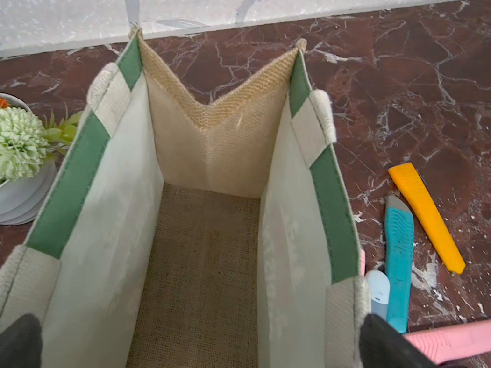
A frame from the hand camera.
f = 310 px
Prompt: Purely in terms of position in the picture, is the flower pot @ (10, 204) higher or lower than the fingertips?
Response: higher

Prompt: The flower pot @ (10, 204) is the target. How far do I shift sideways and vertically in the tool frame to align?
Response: left 20.7cm / down 10.9cm

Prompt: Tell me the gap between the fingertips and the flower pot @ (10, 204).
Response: ~31.9cm

